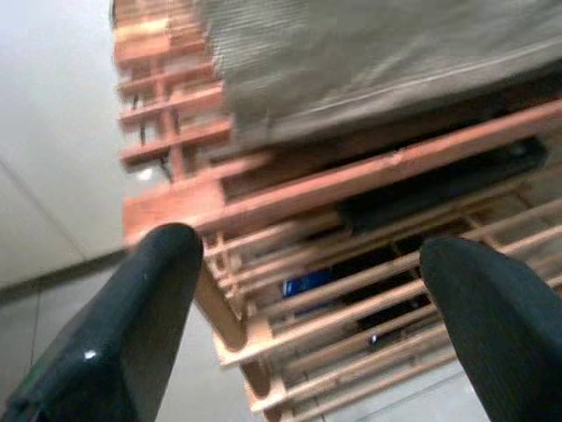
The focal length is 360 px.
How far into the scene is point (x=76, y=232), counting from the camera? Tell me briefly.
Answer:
0.748 meters.
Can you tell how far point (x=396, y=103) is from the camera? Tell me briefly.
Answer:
0.177 meters from the camera.
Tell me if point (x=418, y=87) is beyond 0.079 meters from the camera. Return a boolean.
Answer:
true
